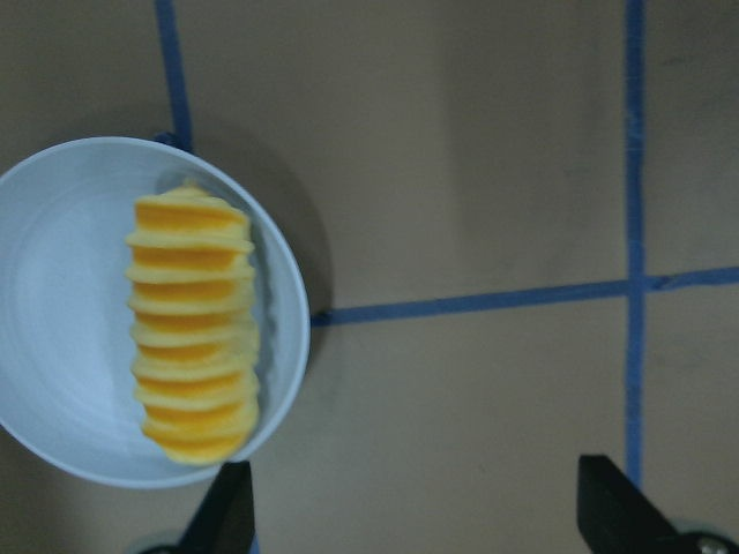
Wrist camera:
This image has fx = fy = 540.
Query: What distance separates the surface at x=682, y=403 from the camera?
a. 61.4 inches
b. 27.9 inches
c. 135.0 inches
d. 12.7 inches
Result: d.
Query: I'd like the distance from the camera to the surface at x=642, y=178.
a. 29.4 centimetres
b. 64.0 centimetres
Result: a.
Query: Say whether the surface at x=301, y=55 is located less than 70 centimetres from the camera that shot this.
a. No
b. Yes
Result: b.
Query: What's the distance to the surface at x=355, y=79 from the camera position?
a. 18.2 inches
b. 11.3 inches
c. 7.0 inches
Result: b.
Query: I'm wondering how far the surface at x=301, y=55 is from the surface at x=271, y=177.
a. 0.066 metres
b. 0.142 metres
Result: a.
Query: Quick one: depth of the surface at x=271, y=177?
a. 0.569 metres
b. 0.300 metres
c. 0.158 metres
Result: b.
